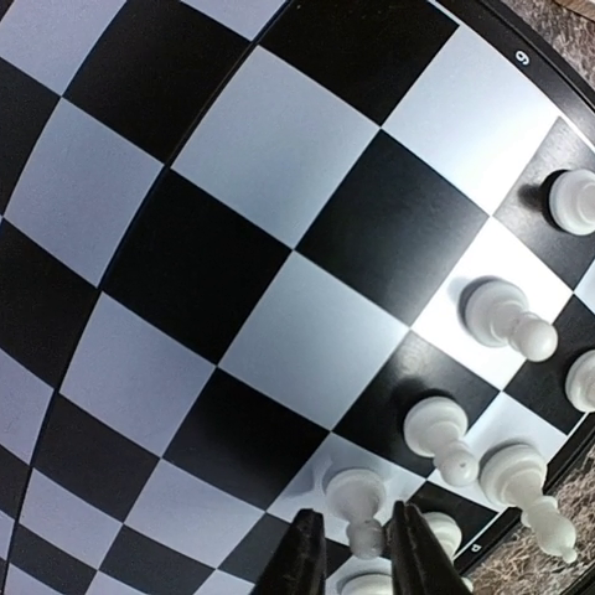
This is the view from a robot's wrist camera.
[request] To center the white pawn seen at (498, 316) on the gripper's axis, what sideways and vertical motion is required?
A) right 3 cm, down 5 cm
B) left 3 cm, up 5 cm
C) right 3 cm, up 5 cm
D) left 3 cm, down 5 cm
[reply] C
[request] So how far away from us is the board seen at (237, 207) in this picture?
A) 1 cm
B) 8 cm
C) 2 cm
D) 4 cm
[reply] B
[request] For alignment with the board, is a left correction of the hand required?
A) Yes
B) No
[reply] A
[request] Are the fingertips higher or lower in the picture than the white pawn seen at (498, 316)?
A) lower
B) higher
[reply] A
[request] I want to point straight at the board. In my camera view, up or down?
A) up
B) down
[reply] A
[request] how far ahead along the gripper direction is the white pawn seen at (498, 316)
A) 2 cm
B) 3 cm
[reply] A
